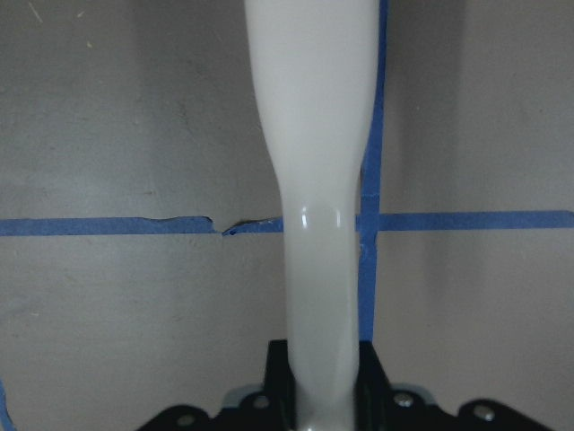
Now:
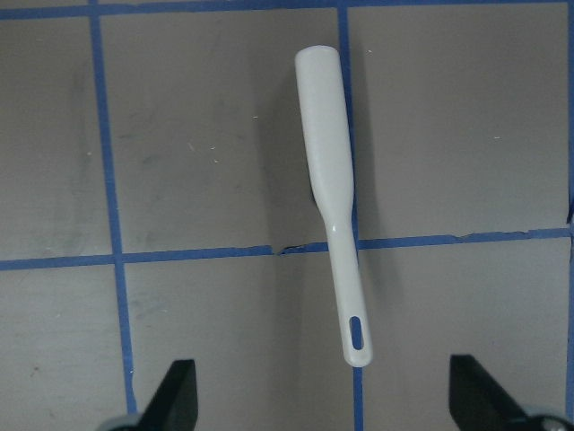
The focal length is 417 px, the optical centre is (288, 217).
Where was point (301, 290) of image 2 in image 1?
[268, 296]
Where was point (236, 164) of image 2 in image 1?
[130, 52]
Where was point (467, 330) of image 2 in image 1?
[561, 375]
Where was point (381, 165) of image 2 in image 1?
[444, 62]
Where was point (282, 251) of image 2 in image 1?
[232, 229]
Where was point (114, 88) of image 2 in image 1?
out of view
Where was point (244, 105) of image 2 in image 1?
out of view
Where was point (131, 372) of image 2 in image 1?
[1, 394]
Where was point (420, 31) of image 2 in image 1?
out of view
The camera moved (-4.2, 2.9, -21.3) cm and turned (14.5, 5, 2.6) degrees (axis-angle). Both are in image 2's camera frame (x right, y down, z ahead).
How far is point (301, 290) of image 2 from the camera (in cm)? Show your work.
In image 1: (268, 296)
Lens distortion: small
With the camera's turn undone = (268, 296) rotated by (-14.5, -5, -2.6) degrees = (234, 416)
Parallax in y = 416 − 290 = 126 px
Pixels from centre = 416 − 217 = 199 px
Depth = (focal length × move down − pixels from centre × move ahead) / parallax = (417 × 2.9 − 199 × (-21.3)) / 126 = (1209.3 − (-4238.7)) / 126 = 5448 / 126 = 43.2 cm
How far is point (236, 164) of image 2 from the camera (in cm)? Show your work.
In image 1: (130, 52)
Lens distortion: small
With the camera's turn undone = (130, 52) rotated by (-14.5, -5, -2.6) degrees = (93, 169)
Parallax in x = 93 − 236 = -143 px
Pixels from centre = 93 − 288 = -195 px
Depth = (focal length × move right − pixels from centre × move ahead) / parallax = (417 × (-4.2) − (-195) × (-21.3)) / (-143) = (-1751.4 − 4153.5) / (-143) = -5904.9 / (-143) = 41.3 cm
